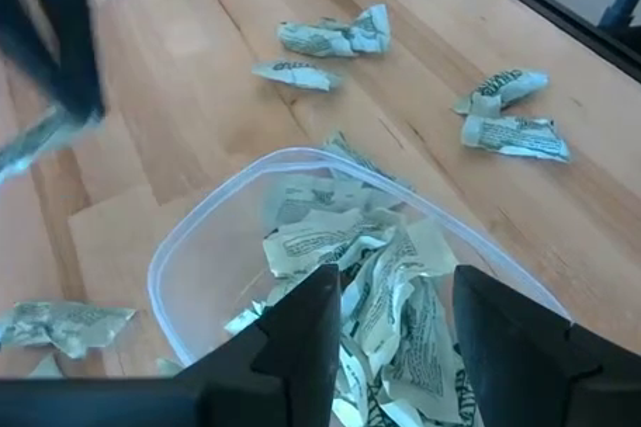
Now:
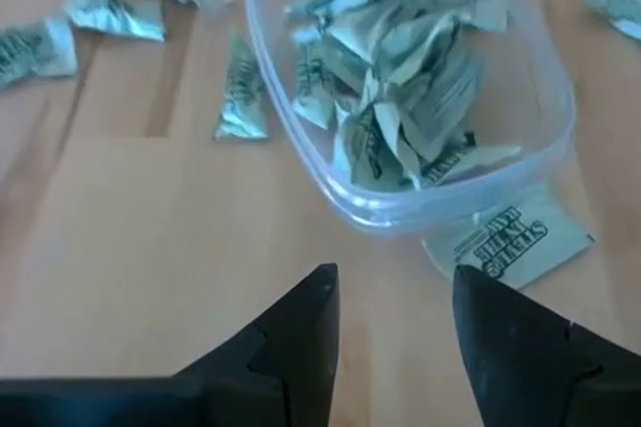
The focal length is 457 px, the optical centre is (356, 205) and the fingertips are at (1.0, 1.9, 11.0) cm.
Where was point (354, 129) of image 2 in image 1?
out of view
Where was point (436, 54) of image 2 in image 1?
[406, 310]
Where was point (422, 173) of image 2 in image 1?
out of view
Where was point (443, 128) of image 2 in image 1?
[443, 369]
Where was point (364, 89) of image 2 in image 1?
[354, 387]
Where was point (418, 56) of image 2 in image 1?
[388, 320]
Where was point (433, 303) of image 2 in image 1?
out of view
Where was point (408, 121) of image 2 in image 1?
[418, 395]
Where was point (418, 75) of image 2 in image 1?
[400, 342]
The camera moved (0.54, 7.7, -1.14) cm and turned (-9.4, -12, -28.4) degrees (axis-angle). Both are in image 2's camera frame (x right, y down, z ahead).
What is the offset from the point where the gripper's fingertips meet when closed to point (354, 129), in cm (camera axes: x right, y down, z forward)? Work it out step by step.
Same point in image 1: out of view, so can't triangulate
Depth by eye ≈ 16.1 cm
Right of the camera = (x - centre x) * depth / focal length = (354 - 356) * 16.1 / 457 = -0.1 cm
Down from the camera = (y - centre y) * depth / focal length = (129 - 205) * 16.1 / 457 = -2.7 cm
From the fingertips = (right, down, depth) - fingertips = (-0.1, -2.7, 16.1) - (1.0, 1.9, 11.0) = (-1.1, -4.6, 5.1) cm
Between the fingers? no
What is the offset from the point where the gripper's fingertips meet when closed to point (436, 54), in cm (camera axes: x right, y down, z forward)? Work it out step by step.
Same point in image 1: (406, 310)
Lens distortion: small
With the camera's turn undone = (406, 310) rotated by (9.4, 12, 28.4) degrees = (461, 273)
Shift in y = 273 - 54 = 219 px
Pixels from centre = 273 - 205 = 68 px
Depth = (focal length * move down - pixels from centre * move ahead) / shift = (457 * 7.7 - 68 * (-1.14)) / 219 = (3518.9 - (-77.52)) / 219 = 3596.42 / 219 = 16.4 cm
Right of the camera = (x - centre x) * depth / focal length = (436 - 356) * 16.4 / 457 = 2.9 cm
Down from the camera = (y - centre y) * depth / focal length = (54 - 205) * 16.4 / 457 = -5.4 cm
From the fingertips = (right, down, depth) - fingertips = (2.9, -5.4, 16.4) - (1.0, 1.9, 11.0) = (1.9, -7.3, 5.4) cm
Between the fingers? no
